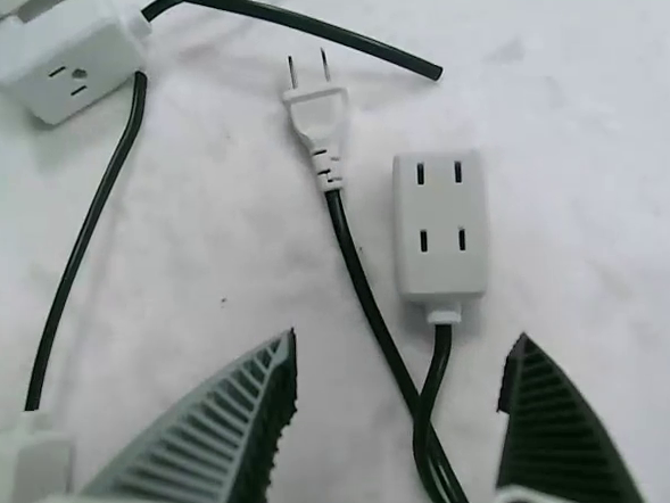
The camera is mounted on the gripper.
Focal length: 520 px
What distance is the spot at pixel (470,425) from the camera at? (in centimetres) The spot at pixel (470,425) sits about 16.0 centimetres away.
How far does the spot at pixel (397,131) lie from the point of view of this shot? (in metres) The camera is 0.166 metres from the spot at pixel (397,131).
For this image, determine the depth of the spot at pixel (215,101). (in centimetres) It's 16.9 centimetres away.
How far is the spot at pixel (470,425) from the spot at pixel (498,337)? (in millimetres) Roughly 28 millimetres.
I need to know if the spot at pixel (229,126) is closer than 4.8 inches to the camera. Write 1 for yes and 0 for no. 0
